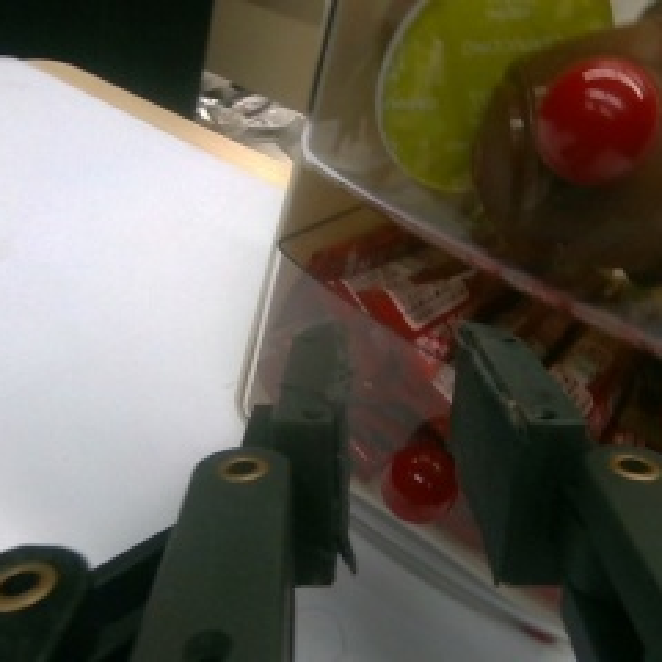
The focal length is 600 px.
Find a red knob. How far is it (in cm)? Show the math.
Pixel: (594, 117)
Endpoints: (598, 59), (598, 183)
Apparent size = 183 − 59 = 124 px
True size ≈ 1.8 cm
Depth = focal length × true size ÷ apparent size = 600 × 1.8 ÷ 124 = 8.7 cm
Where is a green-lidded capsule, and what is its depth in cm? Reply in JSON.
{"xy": [481, 70], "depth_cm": 12.3}
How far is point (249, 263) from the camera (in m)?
0.303
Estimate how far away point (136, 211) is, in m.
0.315
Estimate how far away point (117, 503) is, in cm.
17.4
